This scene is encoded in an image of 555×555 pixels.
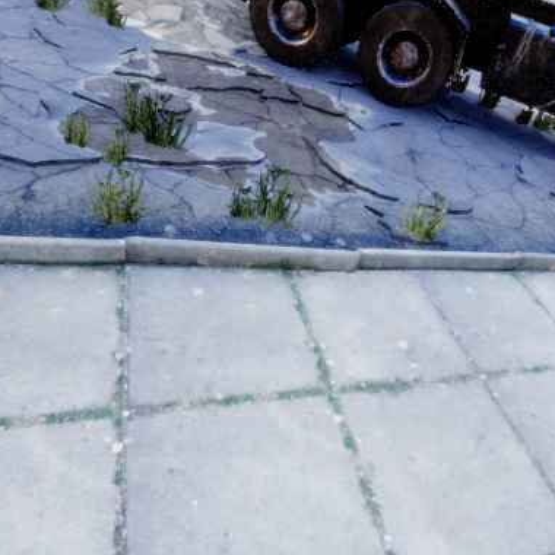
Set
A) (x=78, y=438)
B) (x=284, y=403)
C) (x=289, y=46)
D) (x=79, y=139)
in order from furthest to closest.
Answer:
(x=289, y=46) > (x=79, y=139) > (x=284, y=403) > (x=78, y=438)

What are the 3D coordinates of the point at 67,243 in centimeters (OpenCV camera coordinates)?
(-113, -19, 274)

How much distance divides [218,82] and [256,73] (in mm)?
668

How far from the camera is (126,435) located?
209 centimetres

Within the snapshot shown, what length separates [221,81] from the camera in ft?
18.0

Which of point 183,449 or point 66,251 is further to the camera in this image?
point 66,251

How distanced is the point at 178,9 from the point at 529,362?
6485 mm

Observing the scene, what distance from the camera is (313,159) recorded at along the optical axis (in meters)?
4.55

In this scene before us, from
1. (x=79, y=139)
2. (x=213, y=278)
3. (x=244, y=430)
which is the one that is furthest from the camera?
(x=79, y=139)

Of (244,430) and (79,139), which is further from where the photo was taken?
(79,139)

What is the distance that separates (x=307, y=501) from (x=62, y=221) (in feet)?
7.36

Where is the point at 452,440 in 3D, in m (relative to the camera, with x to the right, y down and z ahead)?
(0.92, 0.85, 2.34)

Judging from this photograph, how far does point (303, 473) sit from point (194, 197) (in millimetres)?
2240

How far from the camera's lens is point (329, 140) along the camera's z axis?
4.95 metres

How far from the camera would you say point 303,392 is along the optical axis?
7.93ft

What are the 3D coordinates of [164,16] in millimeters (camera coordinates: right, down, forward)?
(-1488, -3541, 6592)

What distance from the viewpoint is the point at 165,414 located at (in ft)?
7.22

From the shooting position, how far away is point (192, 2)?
22.7ft

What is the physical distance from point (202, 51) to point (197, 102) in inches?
62.5

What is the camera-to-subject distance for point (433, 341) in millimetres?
2895

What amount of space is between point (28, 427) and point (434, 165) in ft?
15.0

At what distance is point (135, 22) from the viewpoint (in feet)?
21.0

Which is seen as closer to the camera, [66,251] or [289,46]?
[66,251]
